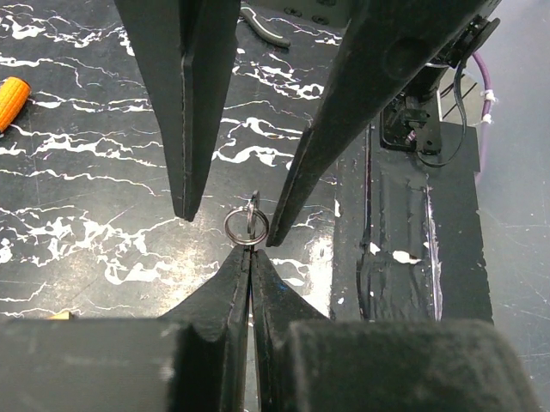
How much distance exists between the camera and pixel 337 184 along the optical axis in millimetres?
412

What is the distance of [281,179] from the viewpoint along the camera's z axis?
0.405m

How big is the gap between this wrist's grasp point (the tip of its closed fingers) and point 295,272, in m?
0.221

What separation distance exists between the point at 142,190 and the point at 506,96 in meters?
0.468

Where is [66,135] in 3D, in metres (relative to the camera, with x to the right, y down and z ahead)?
(-0.232, -0.079, 0.401)

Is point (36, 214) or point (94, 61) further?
point (94, 61)

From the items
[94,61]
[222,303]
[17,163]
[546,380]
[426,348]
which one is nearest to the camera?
[426,348]

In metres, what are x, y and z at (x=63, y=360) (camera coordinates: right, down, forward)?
(-0.018, 0.013, 0.031)

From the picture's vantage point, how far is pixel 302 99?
1.497ft

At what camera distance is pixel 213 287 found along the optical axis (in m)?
0.098

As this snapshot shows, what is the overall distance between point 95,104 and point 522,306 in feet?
1.650

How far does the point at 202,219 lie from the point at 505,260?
12.33 inches

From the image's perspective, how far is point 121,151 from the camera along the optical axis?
39.9cm

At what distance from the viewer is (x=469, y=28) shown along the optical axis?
357mm

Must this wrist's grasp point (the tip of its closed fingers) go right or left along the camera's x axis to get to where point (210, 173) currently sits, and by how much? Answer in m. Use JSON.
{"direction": "left", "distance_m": 0.060}

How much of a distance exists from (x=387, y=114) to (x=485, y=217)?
0.158m

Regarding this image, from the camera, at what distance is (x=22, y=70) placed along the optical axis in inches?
17.07

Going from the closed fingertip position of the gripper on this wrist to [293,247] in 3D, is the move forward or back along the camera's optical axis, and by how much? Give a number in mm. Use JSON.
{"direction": "forward", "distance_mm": 224}

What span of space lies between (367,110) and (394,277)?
31.5 centimetres

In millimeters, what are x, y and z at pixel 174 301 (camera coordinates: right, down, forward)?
(-92, 88, 337)

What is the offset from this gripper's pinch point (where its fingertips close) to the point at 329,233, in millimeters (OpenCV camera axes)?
(66, 10, 235)

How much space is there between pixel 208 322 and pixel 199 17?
0.067 metres

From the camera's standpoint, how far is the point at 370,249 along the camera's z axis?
1.259 ft

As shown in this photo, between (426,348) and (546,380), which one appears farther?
(546,380)

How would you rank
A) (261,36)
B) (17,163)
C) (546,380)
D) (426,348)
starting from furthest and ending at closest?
(261,36) > (17,163) > (546,380) > (426,348)

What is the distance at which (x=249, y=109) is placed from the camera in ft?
1.447

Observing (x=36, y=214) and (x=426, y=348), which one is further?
(x=36, y=214)
